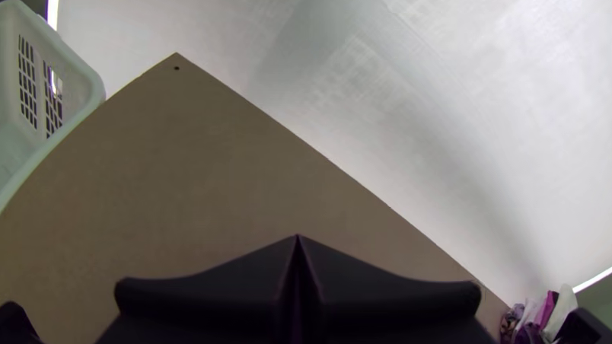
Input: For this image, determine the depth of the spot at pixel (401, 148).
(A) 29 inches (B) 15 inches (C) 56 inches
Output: B
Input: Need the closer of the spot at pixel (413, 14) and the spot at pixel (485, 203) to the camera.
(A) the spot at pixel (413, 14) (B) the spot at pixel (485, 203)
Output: A
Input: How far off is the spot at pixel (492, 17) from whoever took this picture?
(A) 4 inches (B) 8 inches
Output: B
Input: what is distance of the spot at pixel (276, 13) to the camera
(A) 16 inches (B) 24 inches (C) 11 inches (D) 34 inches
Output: C
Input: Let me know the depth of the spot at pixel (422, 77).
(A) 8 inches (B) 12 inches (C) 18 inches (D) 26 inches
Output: B
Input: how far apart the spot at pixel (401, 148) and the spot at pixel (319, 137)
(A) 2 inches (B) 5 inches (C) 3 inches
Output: B
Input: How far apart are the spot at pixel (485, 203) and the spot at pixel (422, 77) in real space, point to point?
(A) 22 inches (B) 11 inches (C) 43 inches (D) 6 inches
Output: B
